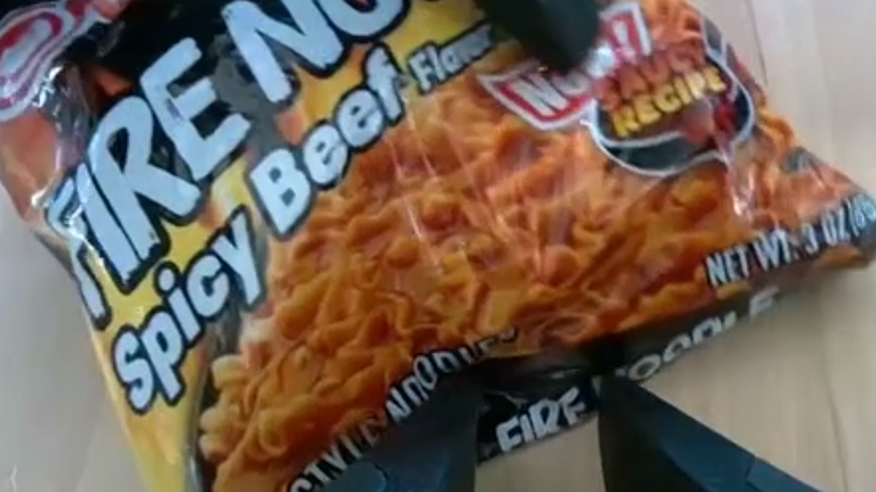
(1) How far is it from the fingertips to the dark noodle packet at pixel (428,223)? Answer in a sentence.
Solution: Measured at the fingertips, my distance to the dark noodle packet at pixel (428,223) is 1.5 in.
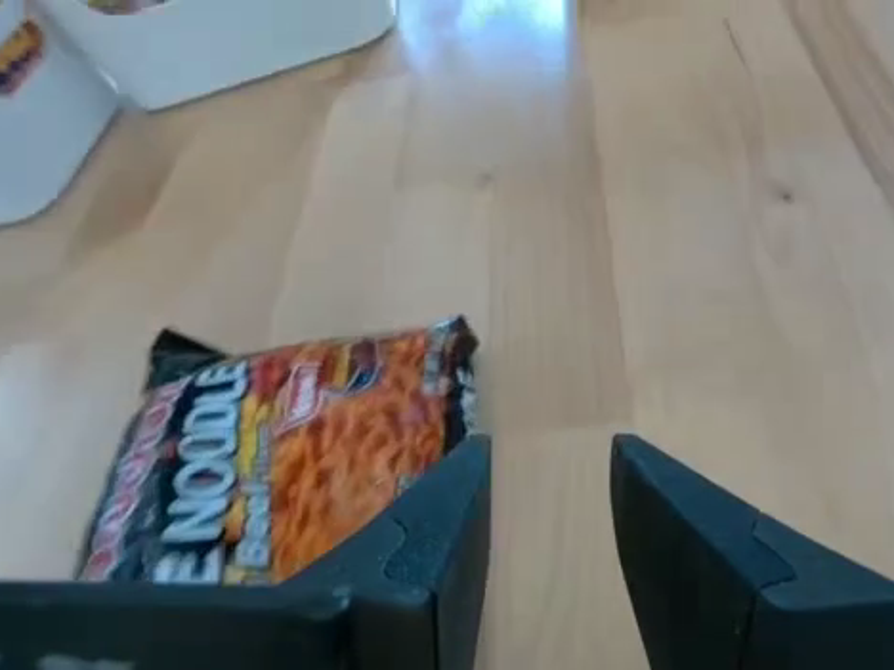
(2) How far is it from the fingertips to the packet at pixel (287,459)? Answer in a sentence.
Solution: Measured at the fingertips, my distance to the packet at pixel (287,459) is 3.5 in.
